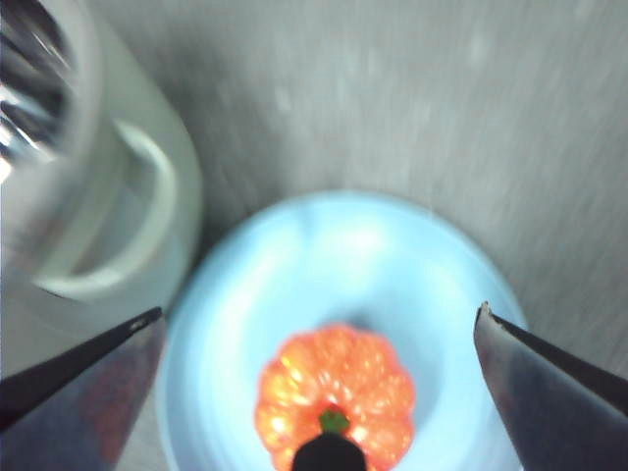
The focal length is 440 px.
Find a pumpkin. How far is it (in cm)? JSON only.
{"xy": [336, 393], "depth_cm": 19.9}
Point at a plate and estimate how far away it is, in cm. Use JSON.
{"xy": [334, 255], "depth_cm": 28.1}
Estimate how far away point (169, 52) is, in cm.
35.6
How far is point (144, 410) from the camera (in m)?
0.268
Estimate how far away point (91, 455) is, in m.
0.094
